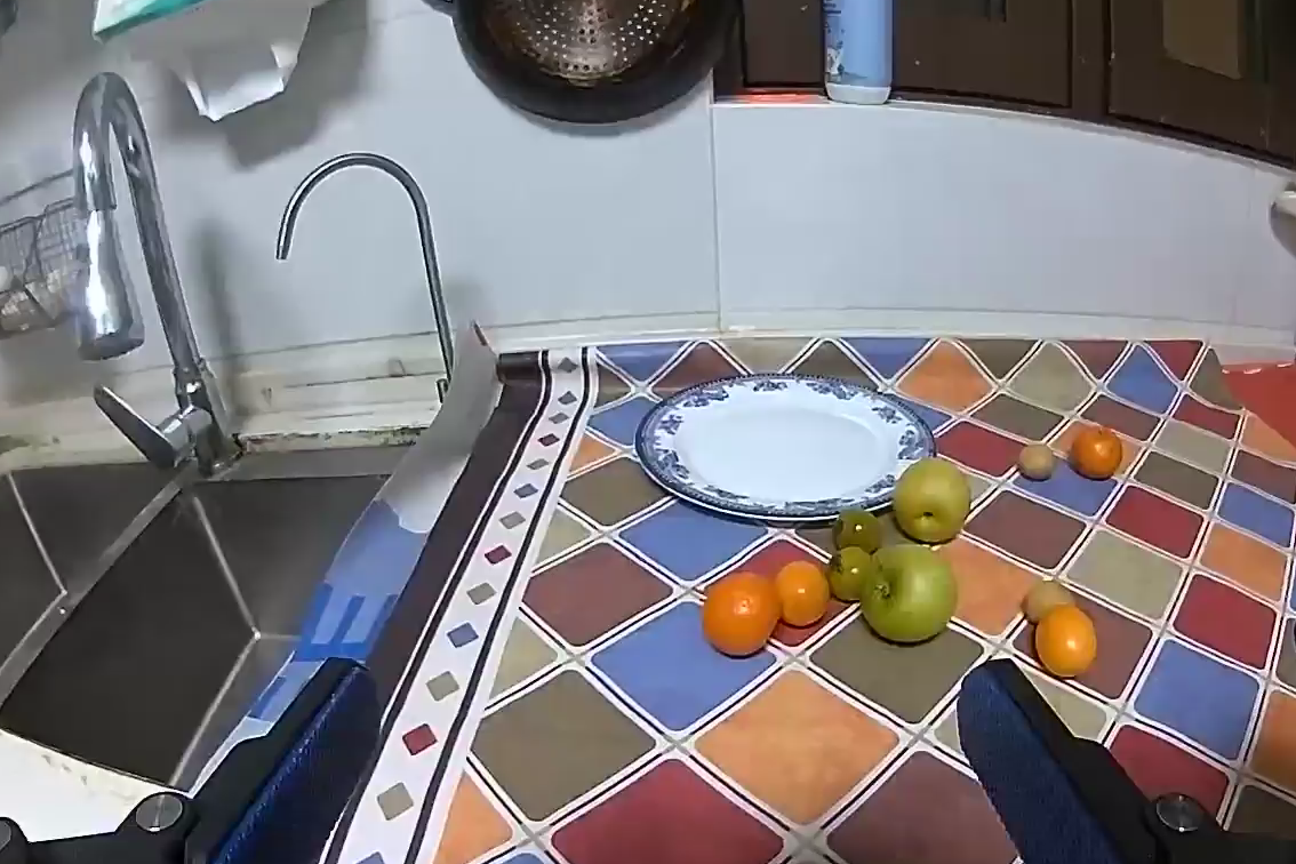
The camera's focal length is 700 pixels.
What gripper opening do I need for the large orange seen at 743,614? 3.8cm
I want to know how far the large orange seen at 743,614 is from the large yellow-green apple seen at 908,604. 8.0cm
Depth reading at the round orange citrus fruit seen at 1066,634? 29.7cm
